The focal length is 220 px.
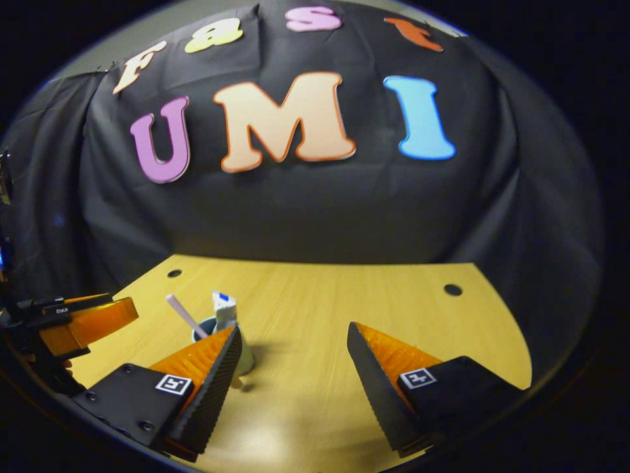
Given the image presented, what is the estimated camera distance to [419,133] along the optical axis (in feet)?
1.510

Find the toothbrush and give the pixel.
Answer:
(184, 315)

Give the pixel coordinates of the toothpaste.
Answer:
(224,308)

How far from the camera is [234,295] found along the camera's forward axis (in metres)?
0.503

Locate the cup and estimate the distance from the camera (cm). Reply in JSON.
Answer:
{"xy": [246, 359], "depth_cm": 27.8}

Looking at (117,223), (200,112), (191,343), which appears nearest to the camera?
(191,343)

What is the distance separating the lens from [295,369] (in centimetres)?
29.6

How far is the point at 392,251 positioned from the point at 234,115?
2.096ft

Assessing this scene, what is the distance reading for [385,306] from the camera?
1.476ft

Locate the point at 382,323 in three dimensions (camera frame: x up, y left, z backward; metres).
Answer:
(-0.206, -0.149, -0.398)

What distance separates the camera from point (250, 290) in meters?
0.532

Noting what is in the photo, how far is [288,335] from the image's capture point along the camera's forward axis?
1.241ft

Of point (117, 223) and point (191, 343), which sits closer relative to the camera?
point (191, 343)

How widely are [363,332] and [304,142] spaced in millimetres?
522

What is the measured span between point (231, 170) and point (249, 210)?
0.479 ft

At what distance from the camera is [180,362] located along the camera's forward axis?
74 millimetres

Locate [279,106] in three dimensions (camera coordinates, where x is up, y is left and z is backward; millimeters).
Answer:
(395, 84, -458)

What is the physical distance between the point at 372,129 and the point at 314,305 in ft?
1.736

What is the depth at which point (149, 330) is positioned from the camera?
13.05 inches

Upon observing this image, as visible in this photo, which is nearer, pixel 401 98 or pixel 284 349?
pixel 284 349
